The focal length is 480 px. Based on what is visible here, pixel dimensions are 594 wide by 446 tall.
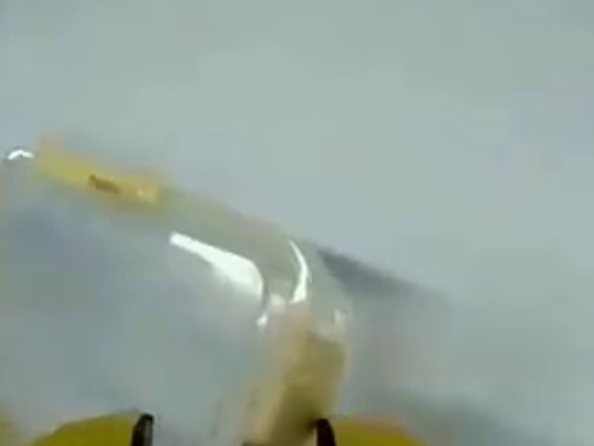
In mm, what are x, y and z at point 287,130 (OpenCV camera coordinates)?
(-4, -42, 218)

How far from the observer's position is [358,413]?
0.568ft

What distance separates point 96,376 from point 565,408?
0.181 metres

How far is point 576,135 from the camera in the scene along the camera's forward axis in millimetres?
165

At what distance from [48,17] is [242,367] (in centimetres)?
34.6

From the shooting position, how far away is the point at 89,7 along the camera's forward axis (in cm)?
31.8

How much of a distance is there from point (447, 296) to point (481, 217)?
0.106 ft

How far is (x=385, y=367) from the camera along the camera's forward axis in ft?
0.572

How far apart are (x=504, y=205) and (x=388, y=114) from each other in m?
0.063

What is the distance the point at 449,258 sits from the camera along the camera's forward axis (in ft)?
0.576

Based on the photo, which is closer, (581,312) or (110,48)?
(581,312)

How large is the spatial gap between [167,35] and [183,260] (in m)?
0.163

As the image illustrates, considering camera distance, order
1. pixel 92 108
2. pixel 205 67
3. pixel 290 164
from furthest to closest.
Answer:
pixel 92 108 > pixel 205 67 > pixel 290 164

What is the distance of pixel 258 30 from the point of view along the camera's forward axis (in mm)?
241

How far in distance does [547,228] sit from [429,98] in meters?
0.073

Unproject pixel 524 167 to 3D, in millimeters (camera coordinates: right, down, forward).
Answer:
(89, -21, 172)

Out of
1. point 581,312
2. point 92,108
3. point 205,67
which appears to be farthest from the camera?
point 92,108

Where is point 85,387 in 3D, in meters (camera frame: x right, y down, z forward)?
(-0.086, 0.070, 0.179)

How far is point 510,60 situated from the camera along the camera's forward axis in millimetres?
183

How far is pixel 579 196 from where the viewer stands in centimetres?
16.0

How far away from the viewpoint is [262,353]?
16.3cm

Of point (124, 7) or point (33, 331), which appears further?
point (124, 7)
